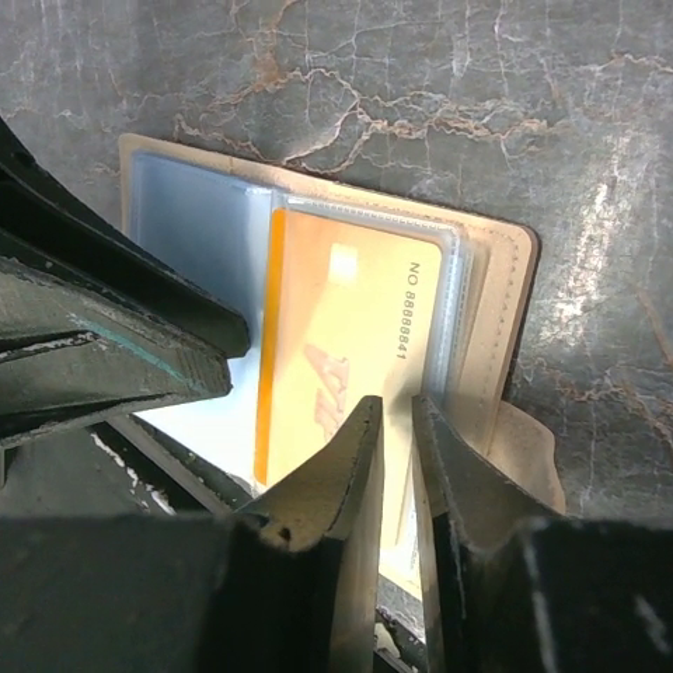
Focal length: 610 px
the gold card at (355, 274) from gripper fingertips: 36 mm
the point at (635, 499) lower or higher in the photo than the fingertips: lower
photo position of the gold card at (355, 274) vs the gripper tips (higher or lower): higher
